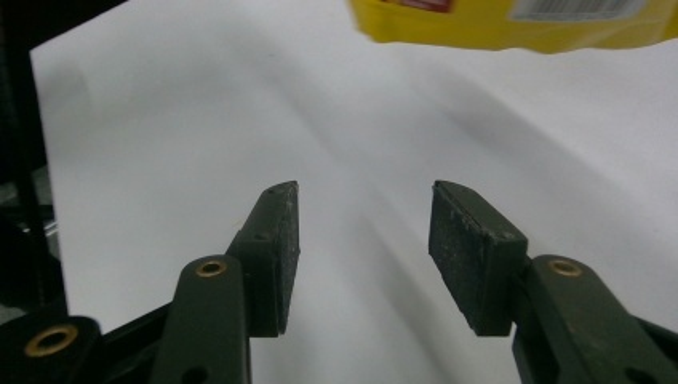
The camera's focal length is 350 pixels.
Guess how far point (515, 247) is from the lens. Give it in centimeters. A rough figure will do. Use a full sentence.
Point (515, 247) is at a depth of 7 cm.
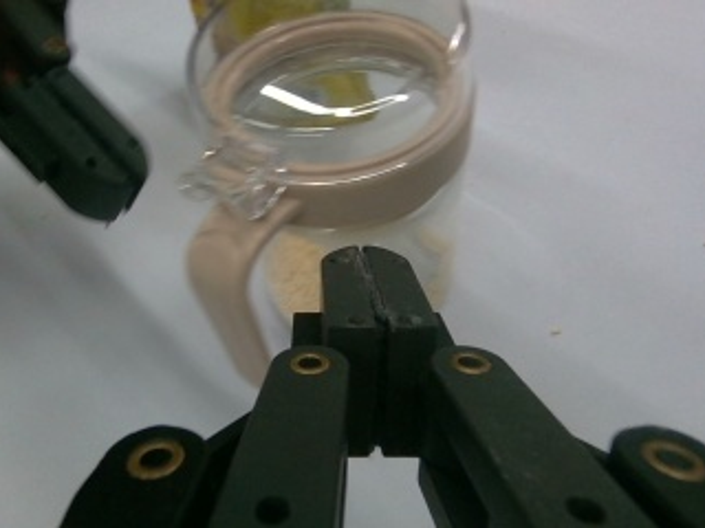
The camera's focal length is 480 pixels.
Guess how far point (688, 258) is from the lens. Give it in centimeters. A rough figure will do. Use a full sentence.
Point (688, 258) is at a depth of 20 cm.
